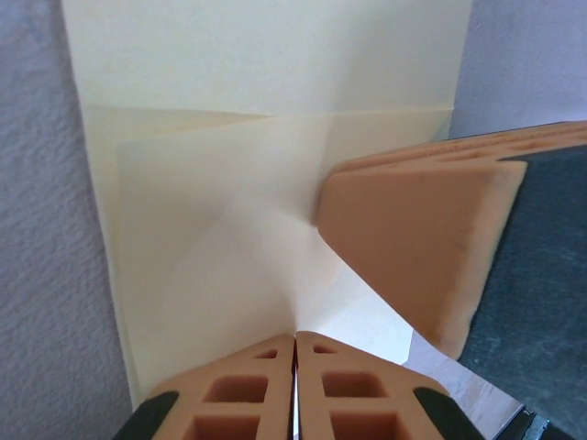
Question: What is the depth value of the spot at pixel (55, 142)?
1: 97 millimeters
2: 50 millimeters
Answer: 2

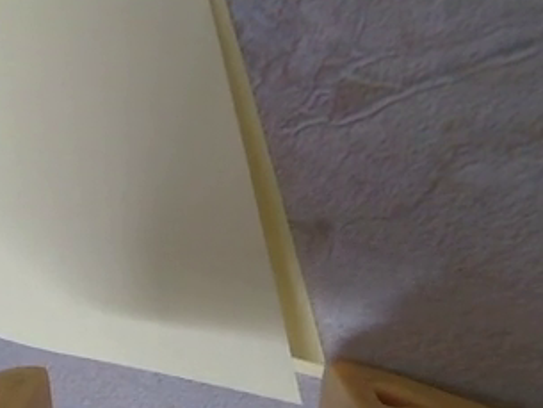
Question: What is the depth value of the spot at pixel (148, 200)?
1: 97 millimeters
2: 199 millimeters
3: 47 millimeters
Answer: 1

